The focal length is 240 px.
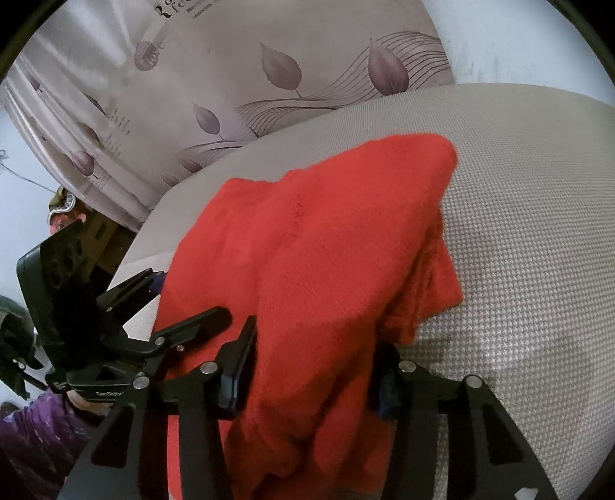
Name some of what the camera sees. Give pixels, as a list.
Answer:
- purple sleeve (35, 442)

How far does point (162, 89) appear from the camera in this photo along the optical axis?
1.069ft

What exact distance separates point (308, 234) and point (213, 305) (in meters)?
0.082

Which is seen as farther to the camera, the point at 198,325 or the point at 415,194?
the point at 198,325

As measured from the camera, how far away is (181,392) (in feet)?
0.203

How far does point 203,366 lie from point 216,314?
2.20 inches

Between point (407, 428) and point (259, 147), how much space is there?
1.366 ft

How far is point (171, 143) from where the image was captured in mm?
468

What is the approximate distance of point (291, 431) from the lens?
2.93 inches

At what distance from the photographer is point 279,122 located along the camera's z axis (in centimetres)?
36.1

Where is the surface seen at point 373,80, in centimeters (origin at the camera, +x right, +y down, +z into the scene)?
(9.6, -25.5, 25.5)

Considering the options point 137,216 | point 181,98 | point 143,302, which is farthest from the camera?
point 137,216

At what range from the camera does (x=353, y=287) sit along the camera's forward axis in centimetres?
7.9

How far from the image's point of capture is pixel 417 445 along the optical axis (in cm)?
4.2

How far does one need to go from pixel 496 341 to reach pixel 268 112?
1.376 ft

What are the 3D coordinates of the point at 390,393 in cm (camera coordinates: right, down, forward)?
(3.0, 4.7, 7.0)

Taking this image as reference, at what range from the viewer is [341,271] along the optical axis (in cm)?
8.4

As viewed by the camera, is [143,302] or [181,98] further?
[181,98]
